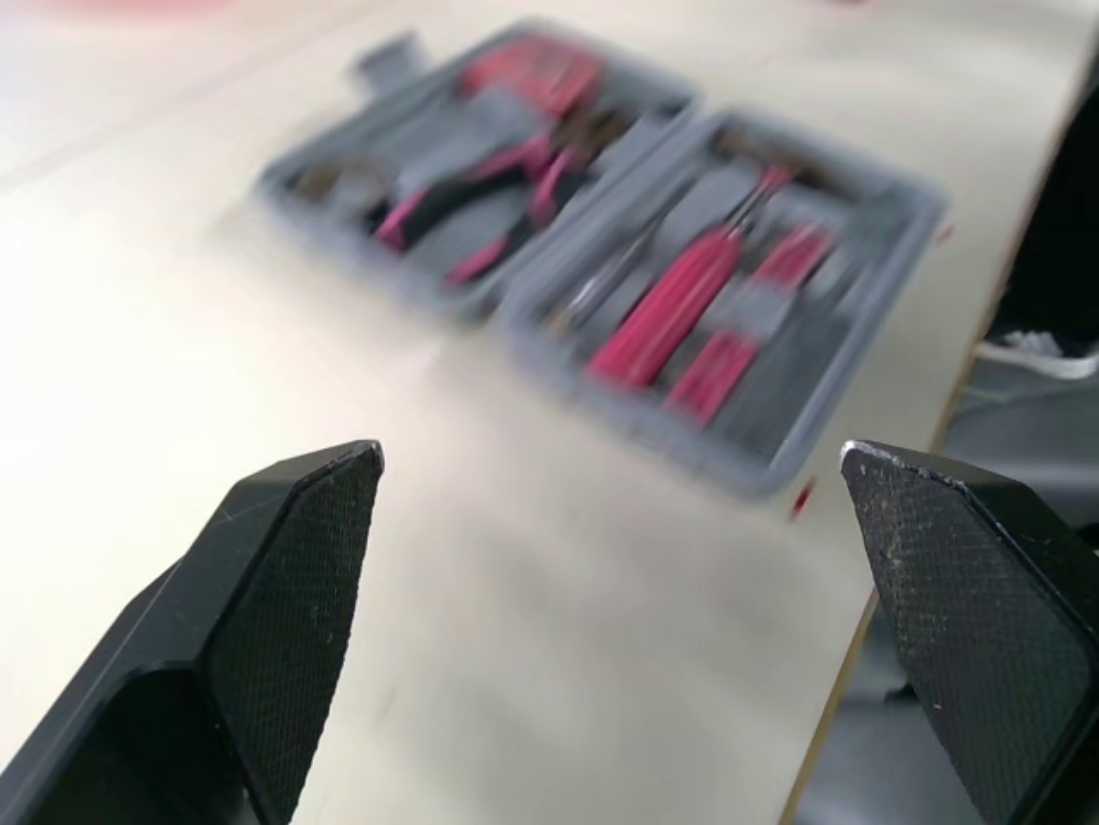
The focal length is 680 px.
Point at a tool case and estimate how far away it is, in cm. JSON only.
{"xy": [746, 387], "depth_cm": 24.5}
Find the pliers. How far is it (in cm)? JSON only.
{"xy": [552, 162], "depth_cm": 30.8}
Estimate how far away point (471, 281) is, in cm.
26.7
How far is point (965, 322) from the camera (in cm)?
29.3
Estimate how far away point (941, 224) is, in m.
0.33
